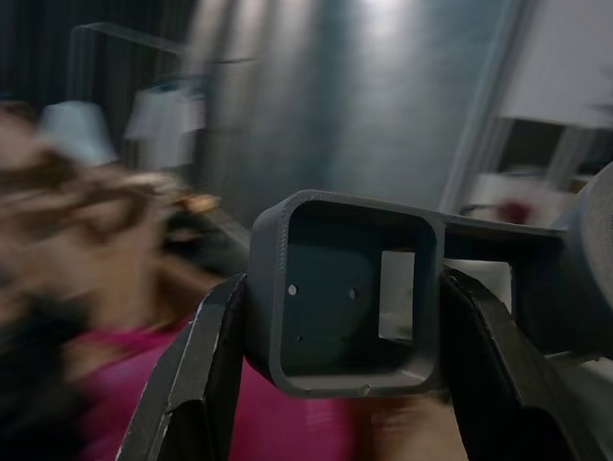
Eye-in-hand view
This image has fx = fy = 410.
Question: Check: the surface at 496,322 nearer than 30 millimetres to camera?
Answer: No

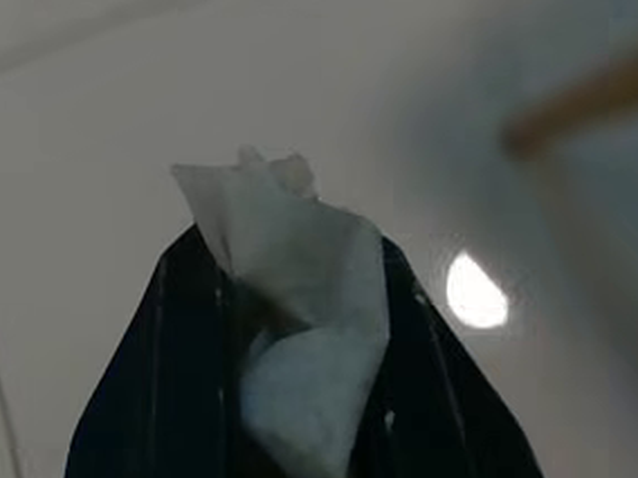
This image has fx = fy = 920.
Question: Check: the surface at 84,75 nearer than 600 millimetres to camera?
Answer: No

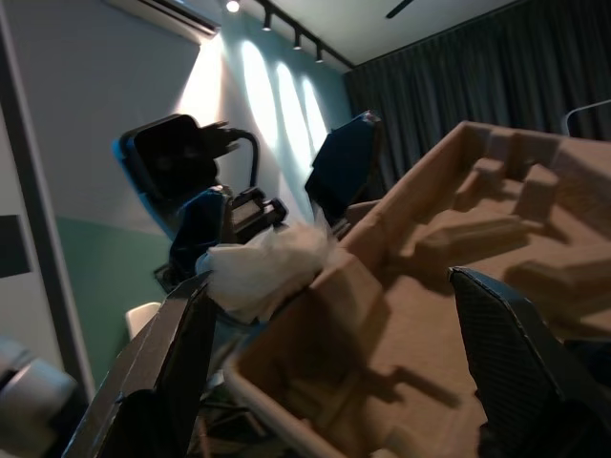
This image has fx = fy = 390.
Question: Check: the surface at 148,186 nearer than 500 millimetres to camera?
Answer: Yes

